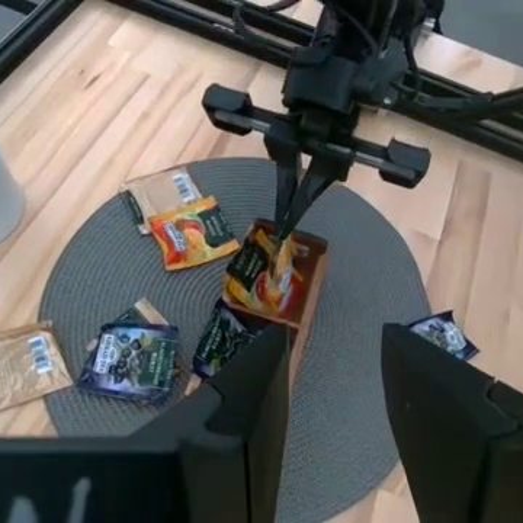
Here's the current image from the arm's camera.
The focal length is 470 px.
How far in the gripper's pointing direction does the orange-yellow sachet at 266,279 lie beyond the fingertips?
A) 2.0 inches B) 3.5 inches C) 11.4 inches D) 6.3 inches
C
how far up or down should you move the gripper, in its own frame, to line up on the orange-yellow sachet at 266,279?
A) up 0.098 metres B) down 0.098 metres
B
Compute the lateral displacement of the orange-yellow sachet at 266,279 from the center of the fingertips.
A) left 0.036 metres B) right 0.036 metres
A
